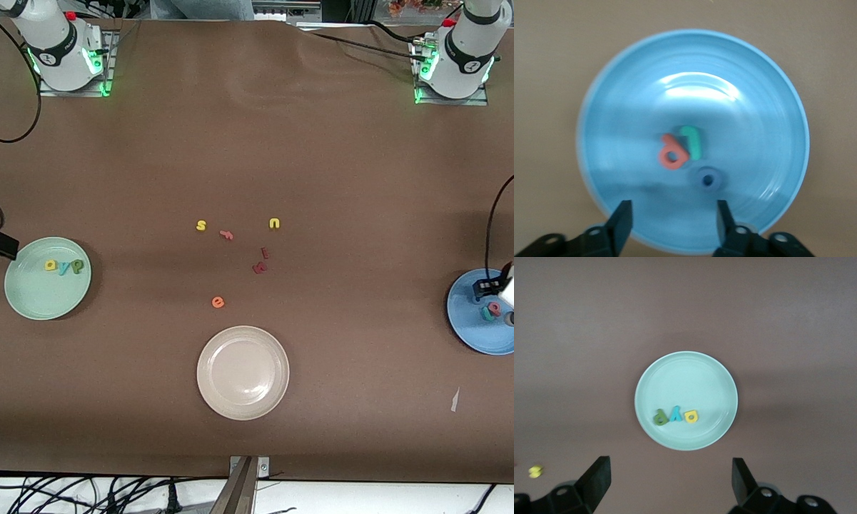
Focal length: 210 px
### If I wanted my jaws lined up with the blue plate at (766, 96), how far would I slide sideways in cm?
7.8 cm to the right

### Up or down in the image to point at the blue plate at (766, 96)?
up

